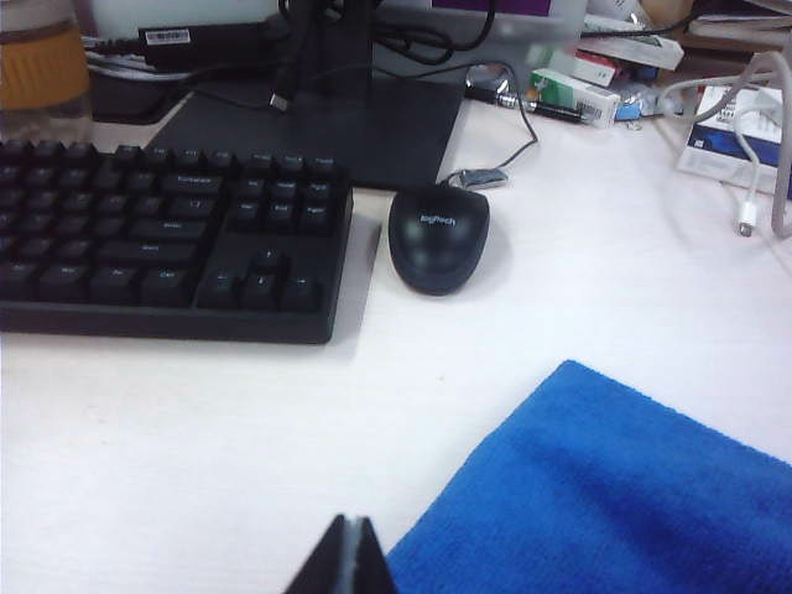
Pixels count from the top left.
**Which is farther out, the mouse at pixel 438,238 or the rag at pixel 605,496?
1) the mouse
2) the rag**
1

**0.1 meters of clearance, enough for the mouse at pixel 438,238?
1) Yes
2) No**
1

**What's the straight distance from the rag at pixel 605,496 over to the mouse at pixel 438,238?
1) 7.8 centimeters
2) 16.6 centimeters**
2

